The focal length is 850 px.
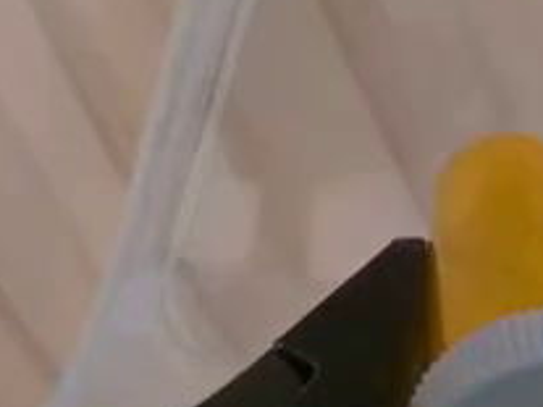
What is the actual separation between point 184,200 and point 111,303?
2.9 centimetres

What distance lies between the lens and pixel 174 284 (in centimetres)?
20.9

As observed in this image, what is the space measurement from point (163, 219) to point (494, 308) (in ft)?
0.458

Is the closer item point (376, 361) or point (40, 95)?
point (376, 361)

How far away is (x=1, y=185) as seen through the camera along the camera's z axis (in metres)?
0.204

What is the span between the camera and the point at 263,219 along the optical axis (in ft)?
0.673

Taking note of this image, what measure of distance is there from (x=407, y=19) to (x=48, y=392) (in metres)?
0.120

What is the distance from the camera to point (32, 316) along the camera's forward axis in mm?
211

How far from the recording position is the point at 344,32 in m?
0.194

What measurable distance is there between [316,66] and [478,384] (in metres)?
0.142

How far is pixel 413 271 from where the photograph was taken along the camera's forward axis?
93 millimetres

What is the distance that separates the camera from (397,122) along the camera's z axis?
0.199 metres

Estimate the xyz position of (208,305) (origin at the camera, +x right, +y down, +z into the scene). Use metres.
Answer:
(-0.013, 0.024, 0.210)

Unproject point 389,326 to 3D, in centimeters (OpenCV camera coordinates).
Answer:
(1.1, 1.1, 7.9)

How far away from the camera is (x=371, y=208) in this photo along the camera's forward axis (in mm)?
204

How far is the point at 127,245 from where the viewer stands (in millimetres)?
207

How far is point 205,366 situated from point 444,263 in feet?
0.431

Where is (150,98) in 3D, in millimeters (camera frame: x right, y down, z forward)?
(-26, -24, 198)
